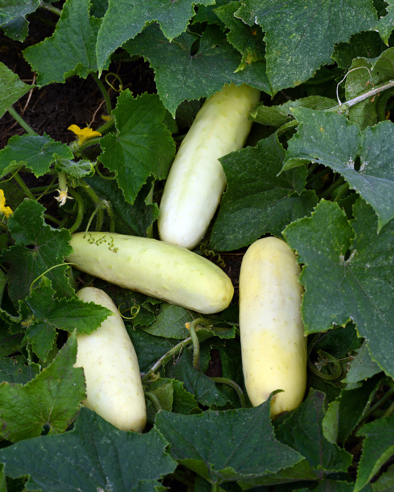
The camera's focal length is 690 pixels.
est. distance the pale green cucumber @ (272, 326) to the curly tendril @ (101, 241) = 20.0 cm
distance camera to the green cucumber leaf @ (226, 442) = 57.4 cm
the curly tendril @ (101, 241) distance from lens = 70.9 cm
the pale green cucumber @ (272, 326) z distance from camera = 63.7 cm
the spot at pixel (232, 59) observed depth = 71.2 cm
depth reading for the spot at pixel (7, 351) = 68.8 cm
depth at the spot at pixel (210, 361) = 70.4 cm
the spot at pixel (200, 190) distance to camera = 71.6 cm
